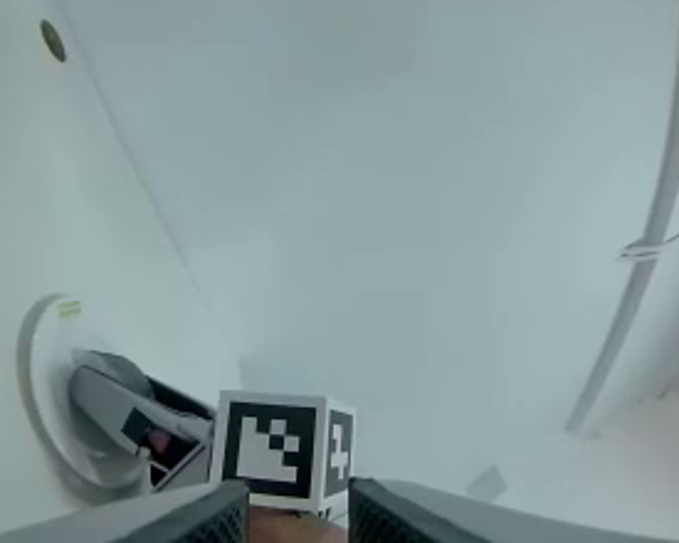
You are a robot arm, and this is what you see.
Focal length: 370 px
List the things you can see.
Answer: I can see a cube with black and white markers, a round white object with grey parts by it, a pale surface, a long grey strip and my gripper fingers.
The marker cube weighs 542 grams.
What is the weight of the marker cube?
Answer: The marker cube weighs 542 grams.
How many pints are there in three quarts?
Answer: There are six pints in three quarts.
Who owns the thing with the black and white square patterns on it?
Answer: I can't tell who owns it from the photo.
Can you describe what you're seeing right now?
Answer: My two gripper fingers are at the bottom of the view, near a cube with black and white marker patterns, with a round white object and some grey parts to the left and a mostly plain pale surface behind.
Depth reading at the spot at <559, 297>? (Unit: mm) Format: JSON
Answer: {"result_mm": 1138}
